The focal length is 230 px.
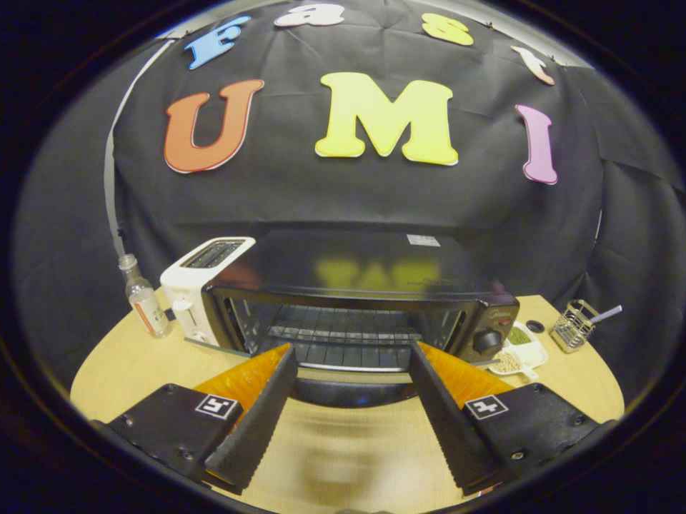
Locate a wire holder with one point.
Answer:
(572, 325)

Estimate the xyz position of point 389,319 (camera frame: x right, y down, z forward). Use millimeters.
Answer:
(80, 124, 379)

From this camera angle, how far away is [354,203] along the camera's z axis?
20.84 inches

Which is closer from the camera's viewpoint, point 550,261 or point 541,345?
point 541,345

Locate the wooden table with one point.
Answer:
(128, 368)

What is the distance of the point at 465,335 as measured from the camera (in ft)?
0.66

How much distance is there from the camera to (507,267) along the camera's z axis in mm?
572

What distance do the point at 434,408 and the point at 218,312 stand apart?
0.746 ft

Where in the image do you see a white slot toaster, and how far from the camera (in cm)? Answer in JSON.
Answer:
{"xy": [184, 281], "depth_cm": 27.4}

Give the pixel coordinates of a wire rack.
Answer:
[343,334]

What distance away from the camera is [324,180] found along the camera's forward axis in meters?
0.51

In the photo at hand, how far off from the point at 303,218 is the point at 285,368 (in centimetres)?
45.8

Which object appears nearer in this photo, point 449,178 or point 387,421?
point 387,421

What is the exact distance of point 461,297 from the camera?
193 millimetres

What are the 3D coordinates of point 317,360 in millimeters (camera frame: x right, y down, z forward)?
(-37, 164, 287)

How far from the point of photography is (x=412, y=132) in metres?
0.47

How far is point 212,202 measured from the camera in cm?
51.1

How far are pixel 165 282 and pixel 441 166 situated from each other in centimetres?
64.1

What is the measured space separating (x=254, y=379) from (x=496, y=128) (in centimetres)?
76.7

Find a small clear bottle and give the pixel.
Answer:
(143, 300)

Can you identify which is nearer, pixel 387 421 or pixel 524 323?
pixel 387 421

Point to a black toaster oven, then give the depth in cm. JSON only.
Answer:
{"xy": [364, 275], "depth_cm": 23.8}

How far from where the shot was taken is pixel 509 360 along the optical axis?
0.28 m
